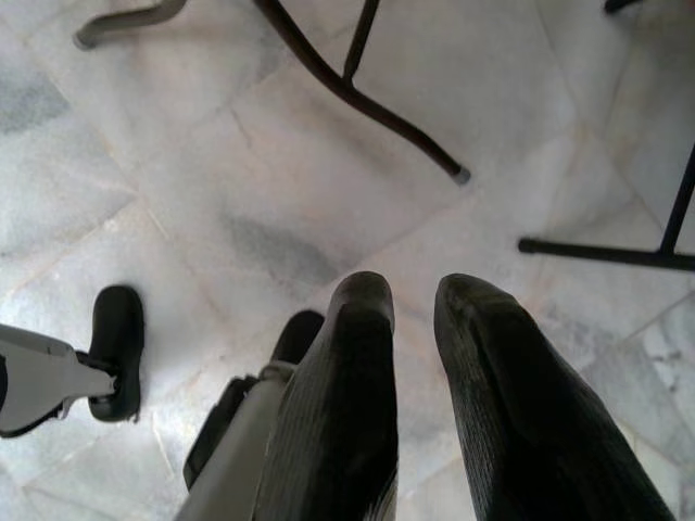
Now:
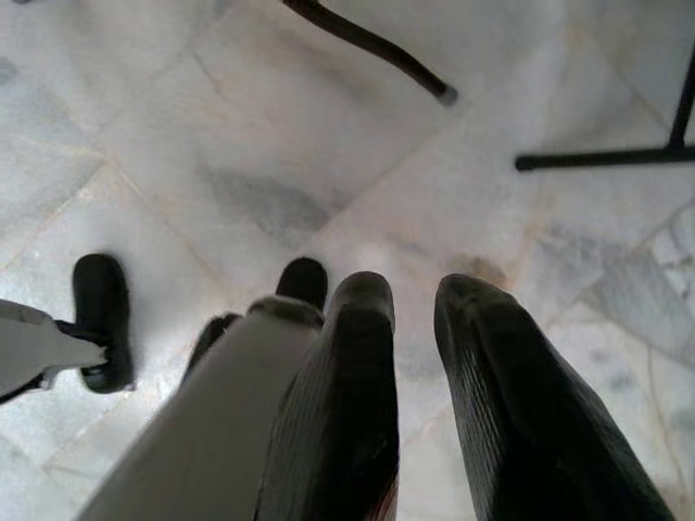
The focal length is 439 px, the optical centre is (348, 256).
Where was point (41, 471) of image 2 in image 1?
[21, 492]
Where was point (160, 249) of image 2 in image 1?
[173, 285]
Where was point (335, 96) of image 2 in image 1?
[356, 163]
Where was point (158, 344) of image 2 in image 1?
[159, 377]
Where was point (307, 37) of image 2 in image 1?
[338, 107]
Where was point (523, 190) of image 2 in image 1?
[524, 270]
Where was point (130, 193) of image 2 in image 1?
[154, 230]
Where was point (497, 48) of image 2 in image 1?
[511, 137]
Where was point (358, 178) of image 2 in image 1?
[370, 241]
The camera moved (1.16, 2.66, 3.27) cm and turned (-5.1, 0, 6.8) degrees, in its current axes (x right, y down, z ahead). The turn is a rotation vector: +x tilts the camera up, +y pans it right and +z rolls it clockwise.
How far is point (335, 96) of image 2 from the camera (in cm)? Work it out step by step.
Same point in image 1: (356, 163)
Lens distortion: small
Corrected for the turn = (356, 163) rotated by (5.1, 0, -6.8) degrees = (343, 121)
Shift in y = 121 - 96 = 25 px
Pixels from centre = 121 - 256 = -135 px
Depth = (focal length · move down - pixels from centre · move ahead) / shift = (439 · 2.66 - (-135) · 3.27) / 25 = (1167.74 - (-441.45)) / 25 = 1609.19 / 25 = 64.4 cm
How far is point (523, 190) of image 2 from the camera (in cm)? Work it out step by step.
Same point in image 1: (524, 270)
Lens distortion: small
Corrected for the turn = (524, 270) rotated by (5.1, 0, -6.8) degrees = (523, 210)
Shift in y = 210 - 190 = 20 px
Pixels from centre = 210 - 256 = -46 px
Depth = (focal length · move down - pixels from centre · move ahead) / shift = (439 · 2.66 - (-46) · 3.27) / 20 = (1167.74 - (-150.42)) / 20 = 1318.16 / 20 = 65.9 cm
